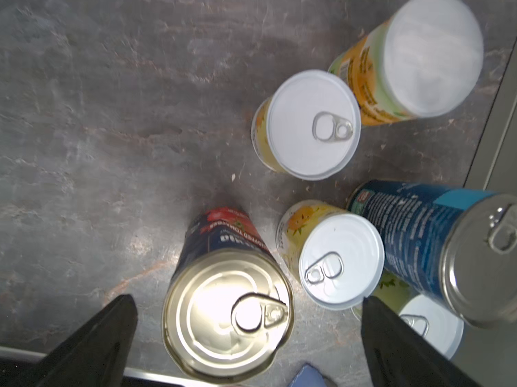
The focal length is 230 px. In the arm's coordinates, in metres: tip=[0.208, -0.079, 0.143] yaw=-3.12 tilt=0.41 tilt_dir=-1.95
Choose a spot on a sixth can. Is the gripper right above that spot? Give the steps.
Sixth can: at (468, 242)
Spot straight below the gripper: (234, 277)
Offset right in the image ≈ 0.149 m
Offset up in the image ≈ 0.008 m
Image right, in the arm's axes = (cos(yaw), sin(yaw)) = (cos(-3.12), sin(-3.12)) = (-1.000, -0.022)
Image up, in the arm's axes = (-sin(yaw), cos(yaw)) = (0.022, -1.000)
Move = offset right × image right + offset up × image up = 0.149 × (-1.000, -0.022) + 0.008 × (0.022, -1.000) = (-0.149, -0.011) m
Goal = tip + move = (0.208, -0.079) + (-0.149, -0.011) = (0.059, -0.090) m
Length of the move = √((-0.149)² + (-0.011)²) = 0.149 m
Lined up (within 0.02 m)? 0.149 ≥ 0.02, so no
